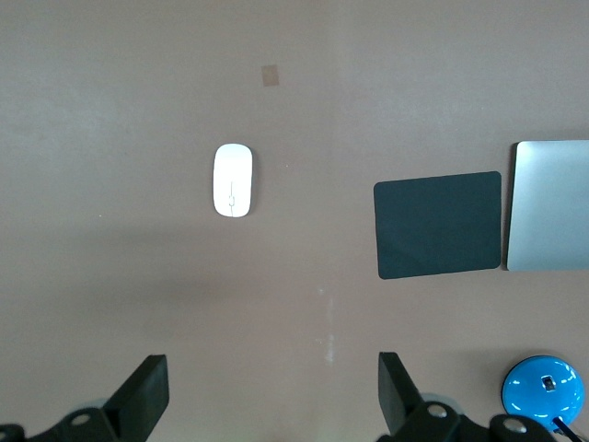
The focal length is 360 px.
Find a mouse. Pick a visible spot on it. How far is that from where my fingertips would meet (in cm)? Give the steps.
Where the fingertips would meet: pixel (274, 359), depth ≈ 16.4 cm
Mouse: pixel (232, 169), depth ≈ 54.3 cm
Forward = object depth - fingertip depth = 54.3 - 16.4 = 37.9 cm
Right of the fingertips ≈ -8.9 cm
Down from the fingertips ≈ -14.6 cm
Total distance = √(forward² + right² + down²) = √(37.9² + (-8.9)² + (-14.6)²) = 41.6 cm
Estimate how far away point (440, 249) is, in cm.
58.8
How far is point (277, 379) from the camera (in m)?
0.628
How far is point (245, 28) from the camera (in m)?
0.518
